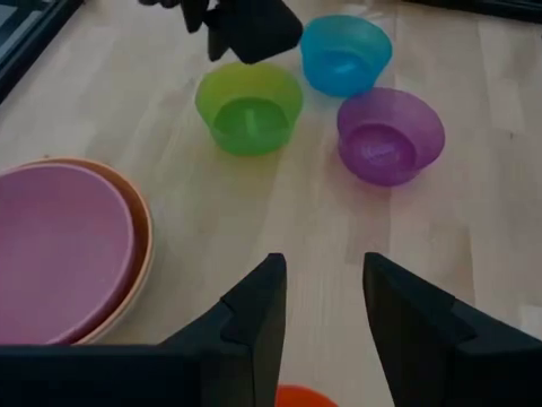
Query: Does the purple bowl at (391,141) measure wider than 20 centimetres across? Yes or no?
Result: no
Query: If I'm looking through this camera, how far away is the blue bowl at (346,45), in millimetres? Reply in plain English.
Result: Measured from the camera, the blue bowl at (346,45) is 512 millimetres away.
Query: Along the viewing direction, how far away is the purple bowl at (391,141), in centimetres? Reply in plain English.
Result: The purple bowl at (391,141) has a depth from the camera of 44.3 centimetres.
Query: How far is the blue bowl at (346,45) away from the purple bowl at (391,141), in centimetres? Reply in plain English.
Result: The distance from the blue bowl at (346,45) to the purple bowl at (391,141) is 16.9 centimetres.
